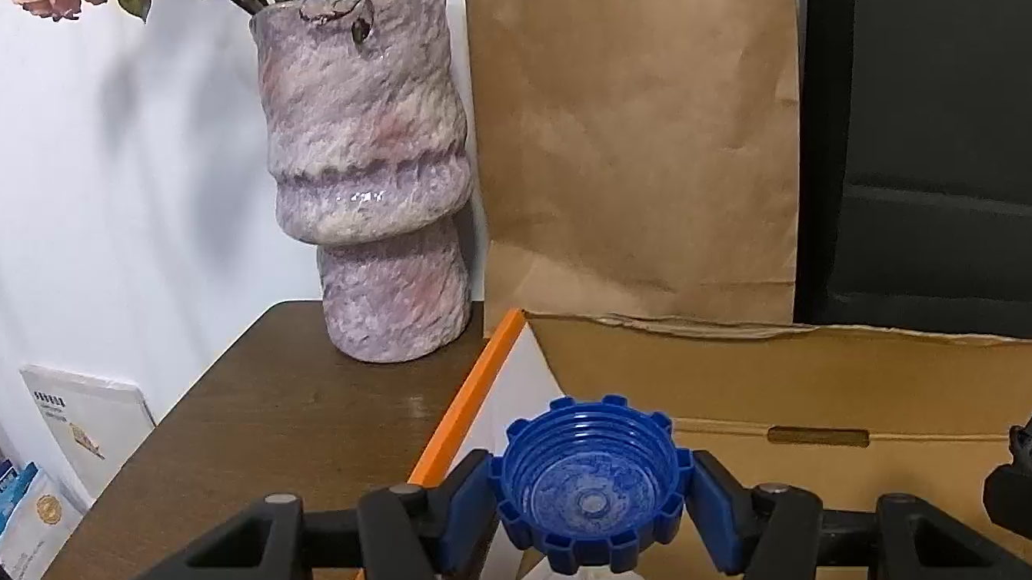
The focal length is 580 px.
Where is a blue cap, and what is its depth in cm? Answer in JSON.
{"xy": [588, 483], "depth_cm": 14.7}
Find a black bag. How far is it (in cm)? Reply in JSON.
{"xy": [990, 40], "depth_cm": 22.5}
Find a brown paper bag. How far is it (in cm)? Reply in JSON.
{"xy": [635, 88], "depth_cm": 31.1}
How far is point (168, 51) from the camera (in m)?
0.374
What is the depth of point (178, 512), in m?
0.246
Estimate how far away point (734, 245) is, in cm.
33.7
